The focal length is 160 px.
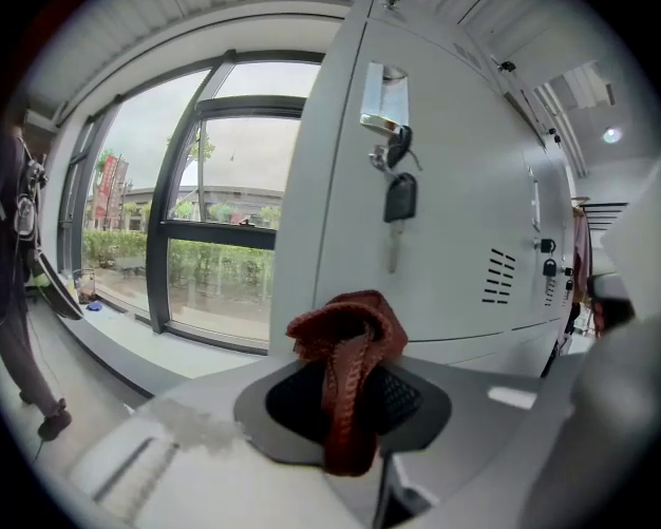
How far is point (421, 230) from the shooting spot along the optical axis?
0.11 m

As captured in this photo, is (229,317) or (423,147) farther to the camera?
(229,317)

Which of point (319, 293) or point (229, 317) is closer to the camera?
point (319, 293)

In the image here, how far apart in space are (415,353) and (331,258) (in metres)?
0.12

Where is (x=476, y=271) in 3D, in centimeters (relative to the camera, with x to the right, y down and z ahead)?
(14.6, 0.7, 12.5)

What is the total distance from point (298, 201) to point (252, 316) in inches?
43.18

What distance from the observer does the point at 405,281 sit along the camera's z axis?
0.379 feet

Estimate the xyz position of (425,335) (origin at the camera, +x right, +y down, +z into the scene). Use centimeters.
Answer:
(8.5, 6.4, 12.4)

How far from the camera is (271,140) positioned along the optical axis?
32.93 inches

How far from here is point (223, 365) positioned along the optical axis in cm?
71.7

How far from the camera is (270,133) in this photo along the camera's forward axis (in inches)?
32.11

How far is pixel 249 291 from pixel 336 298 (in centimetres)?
102.2

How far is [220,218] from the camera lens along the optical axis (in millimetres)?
1028

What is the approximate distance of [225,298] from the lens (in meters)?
0.96

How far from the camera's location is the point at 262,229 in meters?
0.79

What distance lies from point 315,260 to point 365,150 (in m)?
0.09
